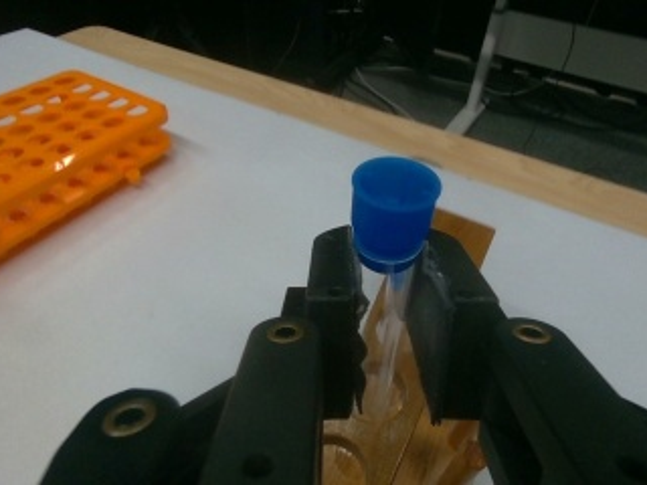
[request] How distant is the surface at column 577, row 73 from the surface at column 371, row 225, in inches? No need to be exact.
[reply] approximately 67 in
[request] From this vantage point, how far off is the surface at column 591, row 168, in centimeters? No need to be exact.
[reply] approximately 146 cm
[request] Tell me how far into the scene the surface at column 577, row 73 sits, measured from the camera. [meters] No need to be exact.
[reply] approximately 1.44 m
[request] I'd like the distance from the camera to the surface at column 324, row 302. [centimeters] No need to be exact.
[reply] approximately 7 cm
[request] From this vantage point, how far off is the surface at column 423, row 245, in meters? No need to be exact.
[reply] approximately 0.08 m
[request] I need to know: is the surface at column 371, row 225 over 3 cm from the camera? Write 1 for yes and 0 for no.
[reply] 1
